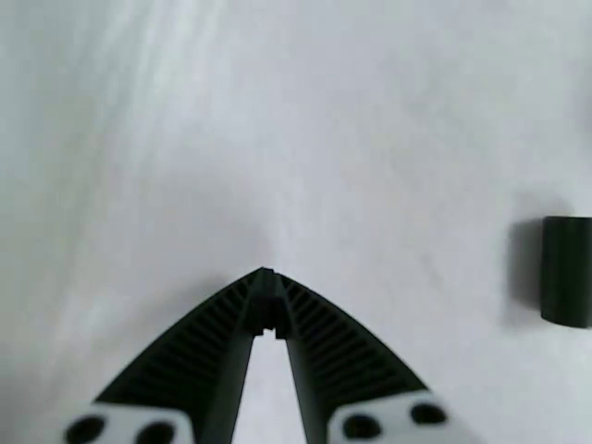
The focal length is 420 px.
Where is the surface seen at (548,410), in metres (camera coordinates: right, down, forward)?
(0.089, 0.066, 0.147)

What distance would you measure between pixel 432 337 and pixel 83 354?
119 millimetres

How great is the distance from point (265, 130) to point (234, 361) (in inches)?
3.05

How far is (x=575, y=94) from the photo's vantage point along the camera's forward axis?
0.14m

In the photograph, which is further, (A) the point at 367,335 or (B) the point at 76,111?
(B) the point at 76,111

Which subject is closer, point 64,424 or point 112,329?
point 64,424

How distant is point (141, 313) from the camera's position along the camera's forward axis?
5.57 inches

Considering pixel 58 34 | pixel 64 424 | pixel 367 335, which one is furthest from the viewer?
pixel 58 34

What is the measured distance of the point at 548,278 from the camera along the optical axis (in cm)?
13.6

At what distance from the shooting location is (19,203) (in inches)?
5.47

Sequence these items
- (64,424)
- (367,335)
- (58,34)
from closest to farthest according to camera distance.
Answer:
1. (64,424)
2. (367,335)
3. (58,34)

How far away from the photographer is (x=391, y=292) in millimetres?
144

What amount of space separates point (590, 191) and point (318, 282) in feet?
0.33

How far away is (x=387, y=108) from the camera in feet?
0.47

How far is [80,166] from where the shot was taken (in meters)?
0.14

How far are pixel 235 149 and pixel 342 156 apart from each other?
37 mm

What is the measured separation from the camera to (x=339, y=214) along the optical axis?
0.469ft

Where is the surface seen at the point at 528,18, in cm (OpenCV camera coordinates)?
(8.0, -6.9, 14.3)

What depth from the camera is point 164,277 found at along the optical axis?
0.14m

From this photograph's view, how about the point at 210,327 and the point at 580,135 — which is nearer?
the point at 210,327

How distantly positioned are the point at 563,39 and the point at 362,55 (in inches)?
2.77

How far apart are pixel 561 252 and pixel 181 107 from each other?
5.17 inches

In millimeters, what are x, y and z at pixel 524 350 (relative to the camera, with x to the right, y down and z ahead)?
(80, 45, 146)
